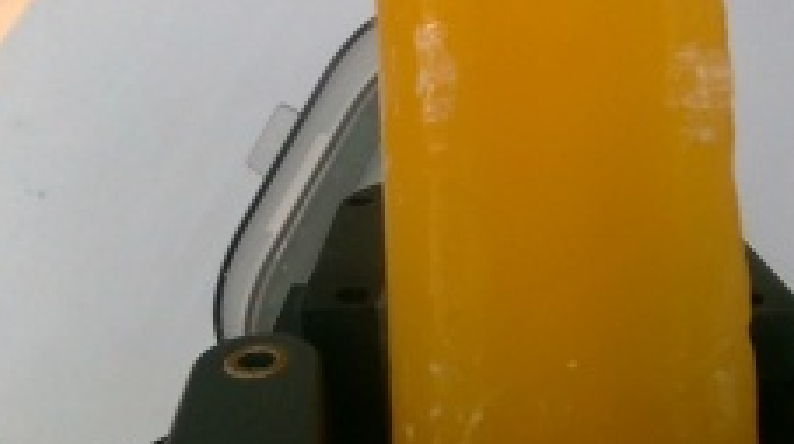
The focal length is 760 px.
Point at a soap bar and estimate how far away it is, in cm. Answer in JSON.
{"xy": [575, 400], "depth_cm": 7.2}
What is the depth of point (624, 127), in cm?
7.4
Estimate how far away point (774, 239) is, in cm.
24.8
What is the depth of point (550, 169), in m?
0.074
